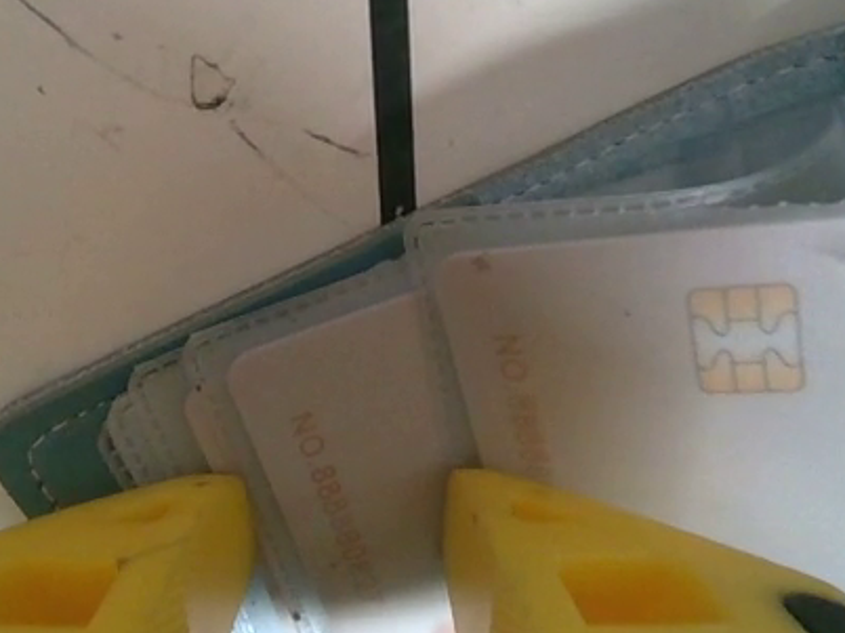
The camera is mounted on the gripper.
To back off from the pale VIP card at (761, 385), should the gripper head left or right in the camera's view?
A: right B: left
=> B: left
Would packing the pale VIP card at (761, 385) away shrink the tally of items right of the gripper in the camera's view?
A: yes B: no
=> A: yes
